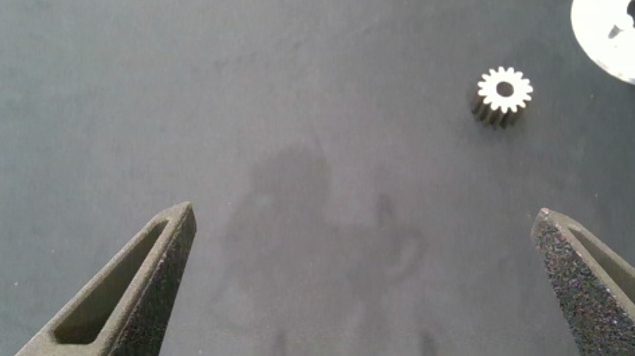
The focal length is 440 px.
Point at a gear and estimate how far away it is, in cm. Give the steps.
Position in the image: (503, 96)
Edges: (486, 122), (516, 71)
Apparent size = √((516 − 486)² + (122 − 71)²) = 59 px
Actual size ≈ 4.6 cm
Distance = focal length × actual size ÷ apparent size = 440 × 4.6 ÷ 59 = 34.3 cm
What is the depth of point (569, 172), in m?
0.356
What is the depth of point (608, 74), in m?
0.379
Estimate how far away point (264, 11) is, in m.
0.406
